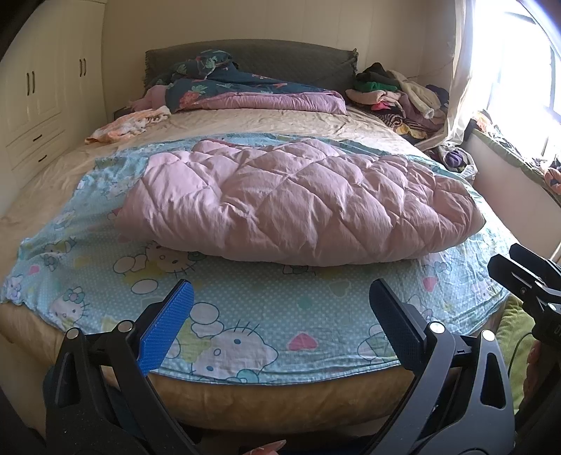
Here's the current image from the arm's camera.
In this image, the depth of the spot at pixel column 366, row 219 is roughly 23.8 cm.
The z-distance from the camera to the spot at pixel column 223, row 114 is 104.5 cm.
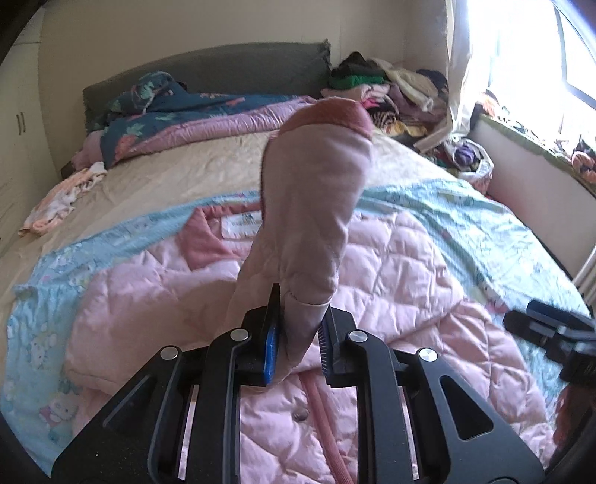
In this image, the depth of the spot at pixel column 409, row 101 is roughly 129.0 cm.
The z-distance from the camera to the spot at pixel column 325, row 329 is 8.0 cm.
